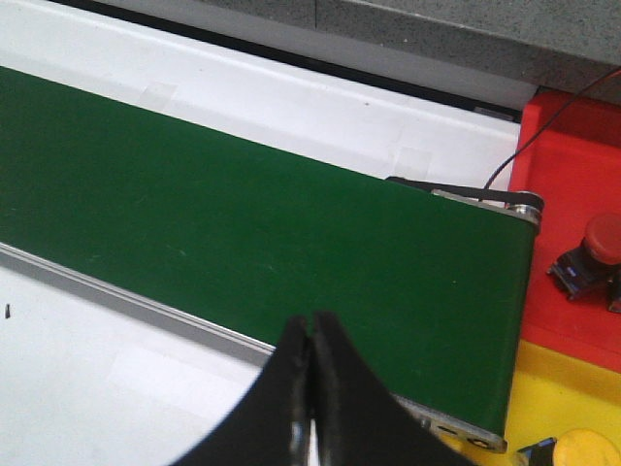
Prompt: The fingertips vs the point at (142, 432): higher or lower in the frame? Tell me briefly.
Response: The fingertips are higher in the frame.

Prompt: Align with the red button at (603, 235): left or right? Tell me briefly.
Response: Should be right.

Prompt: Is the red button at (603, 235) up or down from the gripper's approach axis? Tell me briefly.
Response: You'd move down.

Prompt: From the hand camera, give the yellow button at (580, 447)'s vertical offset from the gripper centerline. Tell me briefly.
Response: 5.3 in down in the tool frame.

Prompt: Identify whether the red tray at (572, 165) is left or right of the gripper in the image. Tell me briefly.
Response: Should be right.

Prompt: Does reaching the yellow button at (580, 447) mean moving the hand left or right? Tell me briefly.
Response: Right, no doubt.

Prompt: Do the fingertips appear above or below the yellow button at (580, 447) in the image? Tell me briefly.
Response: The fingertips appear above the yellow button at (580, 447) in the image.

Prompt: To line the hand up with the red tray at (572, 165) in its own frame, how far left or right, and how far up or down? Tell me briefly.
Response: Move the gripper 9.6 in right and 1.5 in down.

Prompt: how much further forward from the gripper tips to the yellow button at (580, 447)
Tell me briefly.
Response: Still 4.1 in.

